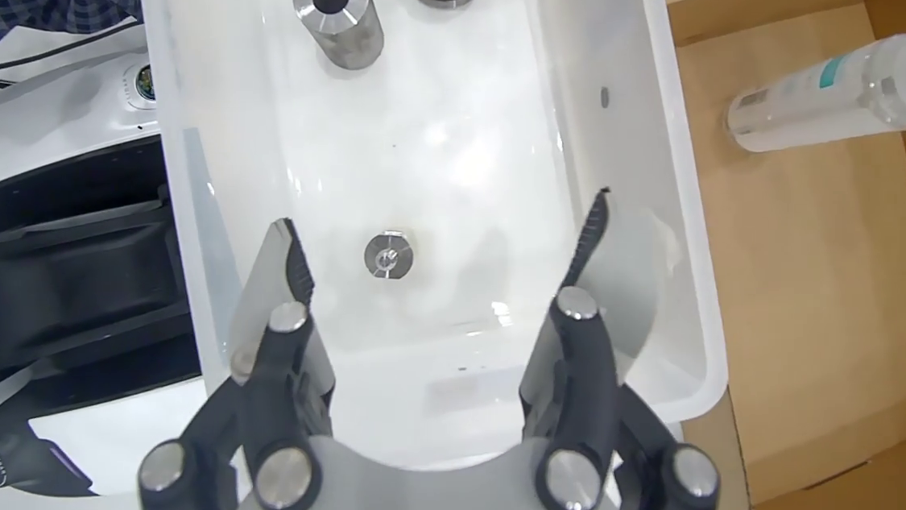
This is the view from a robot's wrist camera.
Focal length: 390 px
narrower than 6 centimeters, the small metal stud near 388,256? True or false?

True.

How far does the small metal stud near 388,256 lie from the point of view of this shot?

About 19.6 centimeters.

